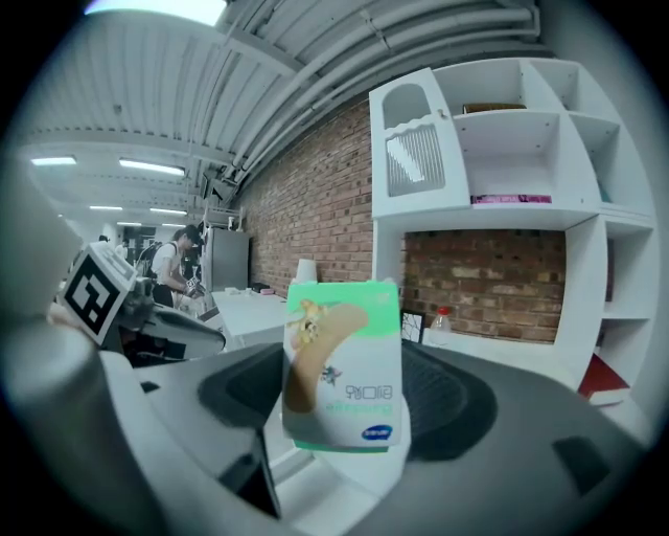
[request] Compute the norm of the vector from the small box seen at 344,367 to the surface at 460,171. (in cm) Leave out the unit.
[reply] 52.1
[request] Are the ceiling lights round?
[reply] No, they're long and rectangular.
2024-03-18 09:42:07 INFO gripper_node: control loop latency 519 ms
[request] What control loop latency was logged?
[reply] It was 519 ms.
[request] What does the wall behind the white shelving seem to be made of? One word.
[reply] Brick
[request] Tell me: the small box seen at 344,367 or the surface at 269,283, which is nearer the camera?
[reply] small box seen at 344,367
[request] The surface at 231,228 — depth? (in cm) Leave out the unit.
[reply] 193.8
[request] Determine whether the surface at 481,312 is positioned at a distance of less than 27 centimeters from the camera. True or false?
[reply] false
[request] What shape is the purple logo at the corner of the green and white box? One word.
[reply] Blue
